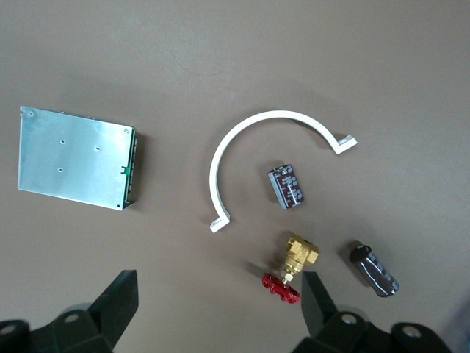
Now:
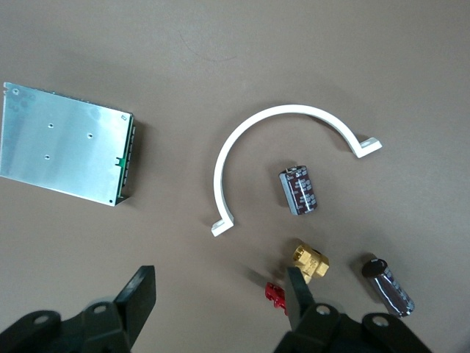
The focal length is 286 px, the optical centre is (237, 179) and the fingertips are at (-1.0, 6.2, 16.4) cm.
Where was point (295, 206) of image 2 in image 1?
[284, 201]
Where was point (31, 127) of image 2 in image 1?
[46, 144]
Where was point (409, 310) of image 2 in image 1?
[394, 290]
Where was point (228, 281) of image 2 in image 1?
[227, 274]
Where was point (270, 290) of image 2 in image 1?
[267, 279]
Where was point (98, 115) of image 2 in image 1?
[103, 130]
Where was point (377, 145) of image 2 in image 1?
[352, 142]
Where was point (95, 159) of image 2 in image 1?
[102, 169]
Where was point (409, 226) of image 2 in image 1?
[389, 213]
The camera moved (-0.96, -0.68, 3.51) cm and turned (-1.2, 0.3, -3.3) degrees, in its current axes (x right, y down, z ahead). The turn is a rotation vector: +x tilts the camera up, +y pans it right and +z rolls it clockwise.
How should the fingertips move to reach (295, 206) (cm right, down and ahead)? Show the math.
Same point in image 1: (284, 201)
Lens distortion: small
With the camera's turn undone = (284, 201) rotated by (1.2, -0.3, 3.3) degrees = (281, 198)
Shift in x = 281 - 295 = -14 px
Pixels from centre = 281 - 237 = 44 px
Depth = (focal length * move right - pixels from centre * move ahead) / shift = (286 * (-0.96) - 44 * 3.51) / (-14) = (-274.56 - 154.44) / (-14) = -429 / (-14) = 30.6 cm
Right of the camera = (x - centre x) * depth / focal length = (295 - 237) * 30.6 / 286 = 6.2 cm
Down from the camera = (y - centre y) * depth / focal length = (206 - 179) * 30.6 / 286 = 2.9 cm
Offset = (right, down, depth) - fingertips = (6.2, 2.9, 30.6) - (-1.0, 6.2, 16.4) = (7.2, -3.3, 14.2) cm
Between the fingers? no
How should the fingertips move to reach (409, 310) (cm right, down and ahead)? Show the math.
Same point in image 1: (394, 290)
Lens distortion: small
With the camera's turn undone = (394, 290) rotated by (1.2, -0.3, 3.3) degrees = (384, 292)
Shift in x = 384 - 409 = -25 px
Pixels from centre = 384 - 237 = 147 px
Depth = (focal length * move right - pixels from centre * move ahead) / shift = (286 * (-0.96) - 147 * 3.51) / (-25) = (-274.56 - 515.97) / (-25) = -790.53 / (-25) = 31.6 cm
Right of the camera ~ 19.3 cm
Down from the camera ~ 14.7 cm
Offset = (right, down, depth) - fingertips = (19.3, 14.7, 31.6) - (-1.0, 6.2, 16.4) = (20.3, 8.5, 15.2) cm
Between the fingers? no
